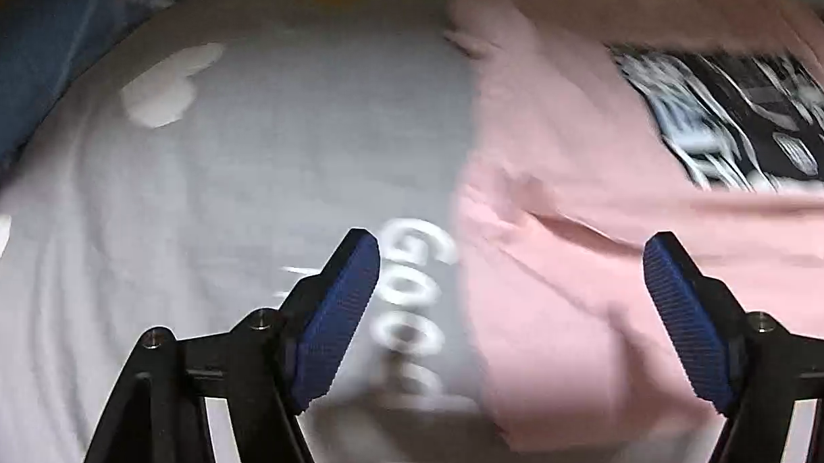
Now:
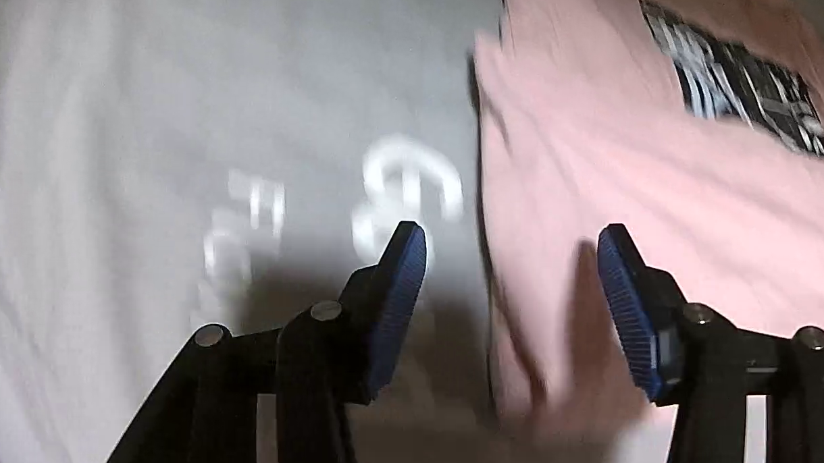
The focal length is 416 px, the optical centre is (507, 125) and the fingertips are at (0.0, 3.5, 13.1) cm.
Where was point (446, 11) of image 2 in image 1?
[429, 113]
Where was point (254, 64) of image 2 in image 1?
[292, 187]
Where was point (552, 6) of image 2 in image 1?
[517, 82]
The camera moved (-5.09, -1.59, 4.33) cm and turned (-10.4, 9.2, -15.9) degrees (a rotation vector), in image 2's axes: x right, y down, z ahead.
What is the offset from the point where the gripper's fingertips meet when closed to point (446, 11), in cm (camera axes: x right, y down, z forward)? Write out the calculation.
In image 1: (429, 113)
Lens distortion: small
With the camera's turn undone = (429, 113) rotated by (10.4, -9.2, 15.9) degrees = (372, 2)
Shift in x = 372 − 446 = -74 px
Pixels from centre = 372 − 507 = -135 px
Depth = (focal length × move right − pixels from centre × move ahead) ÷ shift = (416 × (-5.09) − (-135) × 4.33) ÷ (-74) = (-2117.44 − (-584.55)) ÷ (-74) = -1532.89 ÷ (-74) = 20.7 cm
Right of the camera ≈ -3.1 cm
Down from the camera ≈ -5.9 cm
Offset = (right, down, depth) − fingertips = (-3.1, -5.9, 20.7) − (0.0, 3.5, 13.1) = (-3.1, -9.4, 7.6) cm
Is that point where the fingertips would close? no
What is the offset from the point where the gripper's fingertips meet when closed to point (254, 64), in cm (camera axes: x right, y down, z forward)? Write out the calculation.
In image 1: (292, 187)
Lens distortion: large, but it mostly cancels out here
With the camera's turn undone = (292, 187) rotated by (10.4, -9.2, 15.9) degrees = (200, 37)
Shift in x = 200 − 254 = -54 px
Pixels from centre = 200 − 507 = -307 px
Depth = (focal length × move right − pixels from centre × move ahead) ÷ shift = (416 × (-5.09) − (-307) × 4.33) ÷ (-54) = (-2117.44 − (-1329.31)) ÷ (-54) = -788.13 ÷ (-54) = 14.6 cm
Right of the camera ≈ -10.3 cm
Down from the camera ≈ -2.5 cm
Offset = (right, down, depth) − fingertips = (-10.3, -2.5, 14.6) − (0.0, 3.5, 13.1) = (-10.3, -6.0, 1.5) cm
Is that point where the fingertips would close? no
